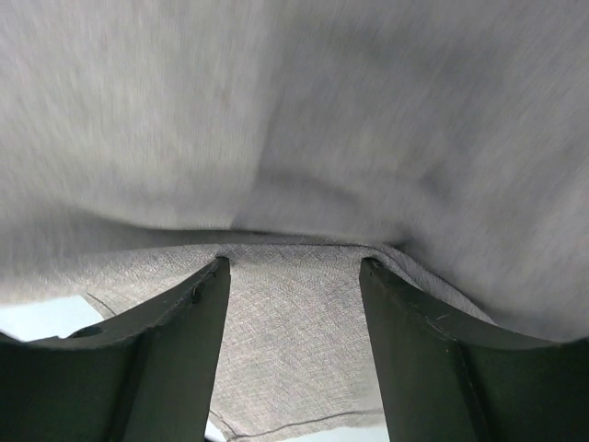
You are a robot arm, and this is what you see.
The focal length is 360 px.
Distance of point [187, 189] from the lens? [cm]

Roughly 15.9 centimetres from the viewpoint.

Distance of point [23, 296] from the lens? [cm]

Roughly 21.2 centimetres from the viewpoint.

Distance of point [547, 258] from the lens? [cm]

Roughly 13.0 centimetres from the viewpoint.

